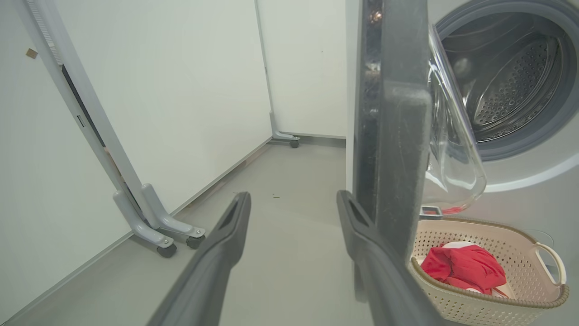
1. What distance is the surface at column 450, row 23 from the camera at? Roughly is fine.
16 in
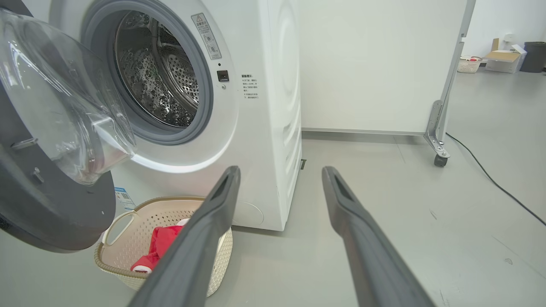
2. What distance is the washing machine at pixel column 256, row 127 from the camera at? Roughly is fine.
18 in
